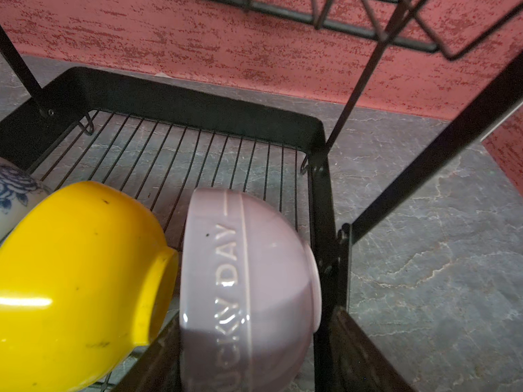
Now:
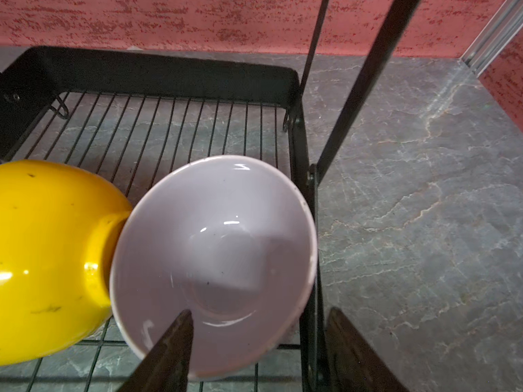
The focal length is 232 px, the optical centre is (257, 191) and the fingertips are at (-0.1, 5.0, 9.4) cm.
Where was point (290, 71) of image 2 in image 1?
[316, 121]
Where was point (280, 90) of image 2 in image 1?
[303, 136]
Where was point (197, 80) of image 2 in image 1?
[225, 116]
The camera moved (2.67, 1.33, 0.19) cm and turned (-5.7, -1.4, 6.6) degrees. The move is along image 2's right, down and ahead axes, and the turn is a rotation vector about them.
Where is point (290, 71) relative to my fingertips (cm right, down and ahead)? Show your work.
Same point in image 1: (316, 121)
Lens distortion: small
Without the rotation = (316, 121) rotated by (5.7, 1.4, -6.6) degrees = (314, 87)
Parallax in x = 314 - 290 = 24 px
Pixels from centre = 314 - 257 = 57 px
Depth = (focal length * move right - pixels from centre * move ahead) / parallax = (232 * 2.67 - 57 * 0.19) / 24 = (619.44 - 10.83) / 24 = 608.61 / 24 = 25.4 cm
Right of the camera ≈ 3.7 cm
Down from the camera ≈ -12.3 cm
Offset = (right, down, depth) - fingertips = (3.7, -12.3, 25.4) - (-0.1, 5.0, 9.4) = (3.8, -17.3, 16.0) cm
Would the fingertips close on that exact spot? no
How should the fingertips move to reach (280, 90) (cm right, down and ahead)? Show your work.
Same point in image 1: (303, 136)
Lens distortion: small
Without the rotation = (303, 136) rotated by (5.7, 1.4, -6.6) degrees = (302, 105)
Parallax in x = 302 - 280 = 22 px
Pixels from centre = 302 - 257 = 45 px
Depth = (focal length * move right - pixels from centre * move ahead) / parallax = (232 * 2.67 - 45 * 0.19) / 22 = (619.44 - 8.55) / 22 = 610.89 / 22 = 27.8 cm
Right of the camera ≈ 2.8 cm
Down from the camera ≈ -11.3 cm
Offset = (right, down, depth) - fingertips = (2.8, -11.3, 27.8) - (-0.1, 5.0, 9.4) = (2.9, -16.3, 18.4) cm
Would the fingertips close on that exact spot? no
